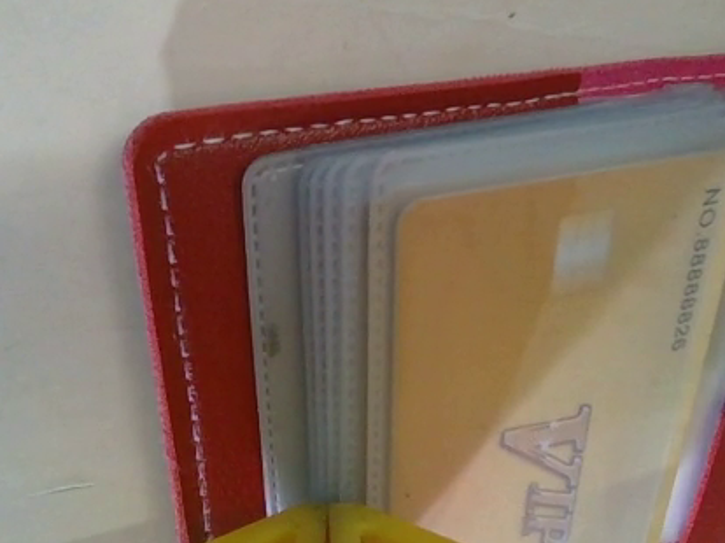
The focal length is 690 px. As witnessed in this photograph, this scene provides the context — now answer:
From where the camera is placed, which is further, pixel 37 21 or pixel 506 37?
pixel 506 37

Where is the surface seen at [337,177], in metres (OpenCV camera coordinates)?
(-0.003, -0.010, 0.071)

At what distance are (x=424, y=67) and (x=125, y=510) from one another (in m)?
0.067

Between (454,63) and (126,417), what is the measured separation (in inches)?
2.29

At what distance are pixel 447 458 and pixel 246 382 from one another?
2.9 centimetres

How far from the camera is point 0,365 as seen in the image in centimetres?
7.2

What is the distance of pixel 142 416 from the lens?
82mm

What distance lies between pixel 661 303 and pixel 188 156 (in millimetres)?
67

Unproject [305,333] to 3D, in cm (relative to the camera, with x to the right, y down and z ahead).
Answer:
(-0.7, 0.7, 7.9)

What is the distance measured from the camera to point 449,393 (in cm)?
8.7

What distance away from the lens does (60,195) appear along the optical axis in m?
0.068

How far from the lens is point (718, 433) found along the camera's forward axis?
0.417ft

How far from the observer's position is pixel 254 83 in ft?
0.240

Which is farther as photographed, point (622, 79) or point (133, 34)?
point (622, 79)

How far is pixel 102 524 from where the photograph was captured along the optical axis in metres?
0.086

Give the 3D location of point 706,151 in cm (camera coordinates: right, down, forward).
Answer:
(4.3, -1.5, 8.9)

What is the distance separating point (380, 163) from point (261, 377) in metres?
0.028

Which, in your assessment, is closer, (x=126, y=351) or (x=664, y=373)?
(x=126, y=351)

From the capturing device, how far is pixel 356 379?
0.263 feet

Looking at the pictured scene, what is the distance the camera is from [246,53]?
2.82 inches

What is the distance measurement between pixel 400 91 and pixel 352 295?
2.4 centimetres
